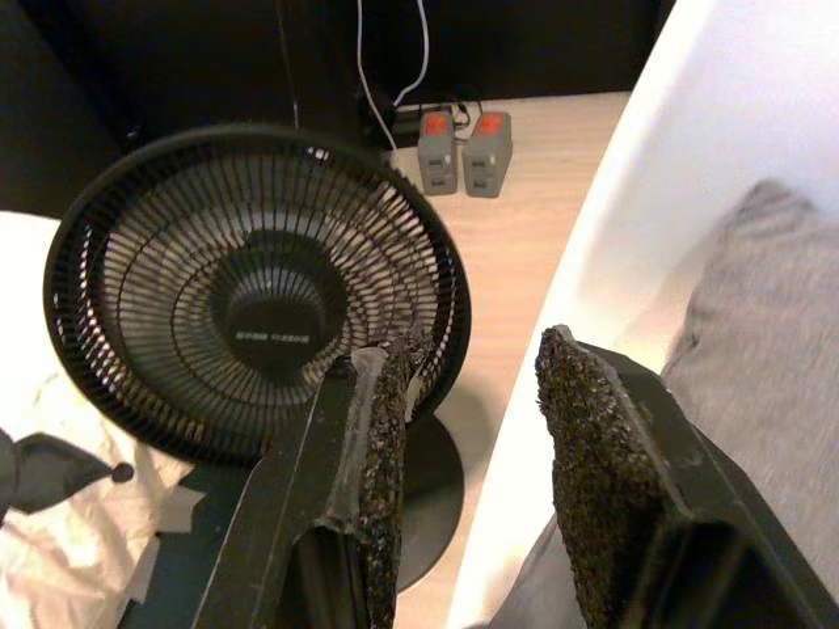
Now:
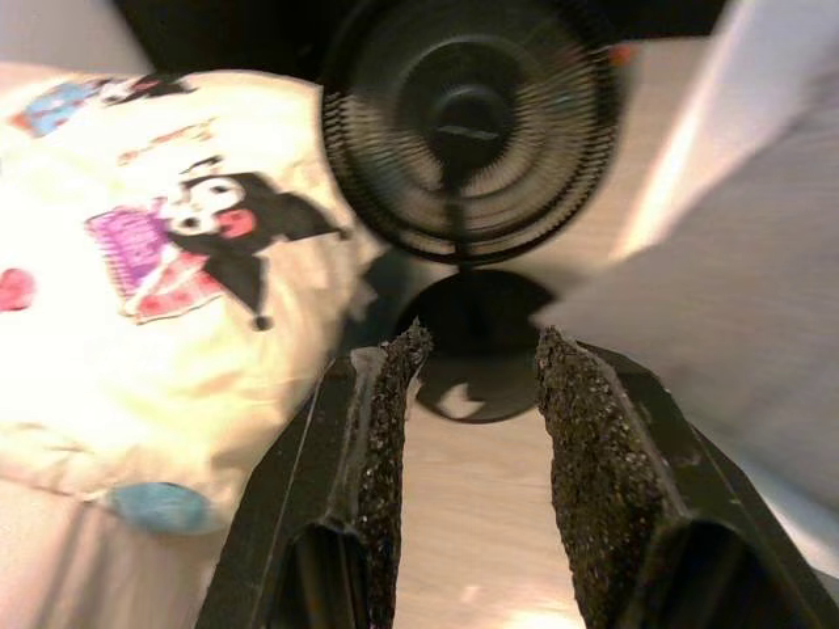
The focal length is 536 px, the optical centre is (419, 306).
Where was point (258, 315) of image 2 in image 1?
out of view
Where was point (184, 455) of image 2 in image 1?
out of view
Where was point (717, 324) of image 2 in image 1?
out of view
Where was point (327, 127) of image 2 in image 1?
[71, 344]
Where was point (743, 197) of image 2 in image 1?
hidden
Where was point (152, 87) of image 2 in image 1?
out of view
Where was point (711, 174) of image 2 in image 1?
hidden
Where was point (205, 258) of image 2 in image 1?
out of view
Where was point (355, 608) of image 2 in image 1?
on the gripper
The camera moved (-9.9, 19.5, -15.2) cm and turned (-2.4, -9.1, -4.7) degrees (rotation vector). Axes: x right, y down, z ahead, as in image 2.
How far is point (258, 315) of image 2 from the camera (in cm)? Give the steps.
In image 1: out of view, so can't triangulate
Depth by eye ≈ 53.4 cm
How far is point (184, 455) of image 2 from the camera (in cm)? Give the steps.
In image 1: out of view, so can't triangulate
Depth by eye ≈ 45.2 cm
